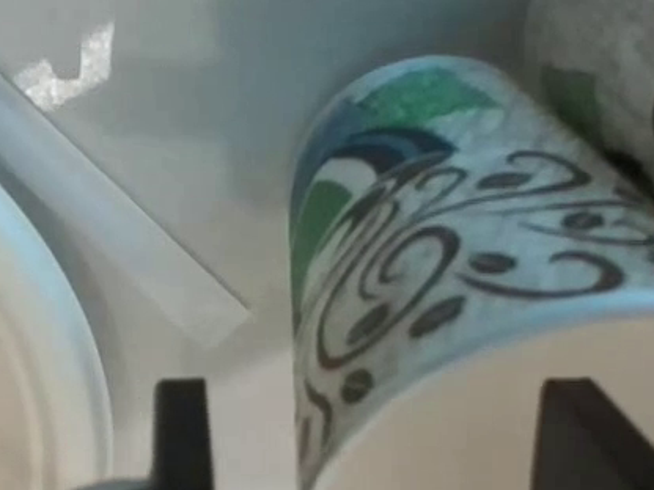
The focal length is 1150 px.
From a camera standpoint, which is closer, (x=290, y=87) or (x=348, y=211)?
(x=348, y=211)

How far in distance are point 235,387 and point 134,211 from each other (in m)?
0.055

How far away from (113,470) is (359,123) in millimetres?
111

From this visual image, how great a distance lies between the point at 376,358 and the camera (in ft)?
0.527

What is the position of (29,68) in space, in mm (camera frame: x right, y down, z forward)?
(-60, -36, 230)

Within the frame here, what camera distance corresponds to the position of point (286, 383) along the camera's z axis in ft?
0.926

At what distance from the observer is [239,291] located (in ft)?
0.875

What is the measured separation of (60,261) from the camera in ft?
0.825

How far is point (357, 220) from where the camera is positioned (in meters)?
0.197

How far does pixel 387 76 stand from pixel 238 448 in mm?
103

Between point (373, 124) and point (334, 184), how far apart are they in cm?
1.6

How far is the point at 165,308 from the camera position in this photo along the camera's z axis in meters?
0.264

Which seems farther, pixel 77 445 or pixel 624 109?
pixel 77 445

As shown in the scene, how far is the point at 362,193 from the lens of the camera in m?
0.204

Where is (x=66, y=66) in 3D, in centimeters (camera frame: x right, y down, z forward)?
(-5.3, -3.6, 23.2)

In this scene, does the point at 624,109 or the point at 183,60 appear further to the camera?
the point at 183,60

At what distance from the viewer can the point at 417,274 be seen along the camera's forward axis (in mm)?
170

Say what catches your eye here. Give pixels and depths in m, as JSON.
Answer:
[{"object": "cup", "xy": [448, 281], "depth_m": 0.164}]
